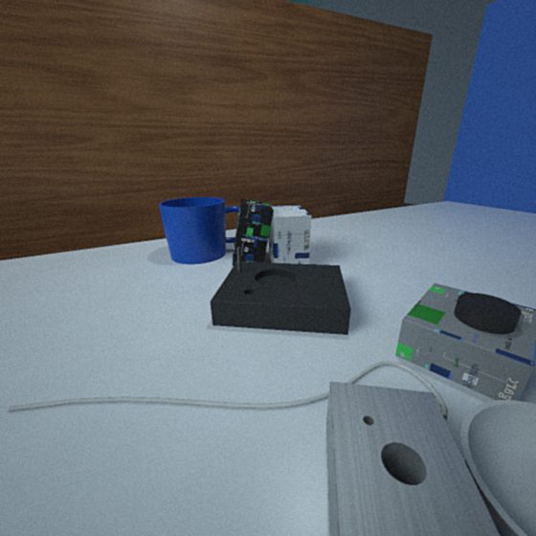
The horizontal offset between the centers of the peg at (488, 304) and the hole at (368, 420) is 6 in.
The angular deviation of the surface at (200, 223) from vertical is 2 degrees.
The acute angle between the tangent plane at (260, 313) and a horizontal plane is 90 degrees.
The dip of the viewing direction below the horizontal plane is 23 degrees.
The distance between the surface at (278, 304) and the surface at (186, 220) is 8 in.
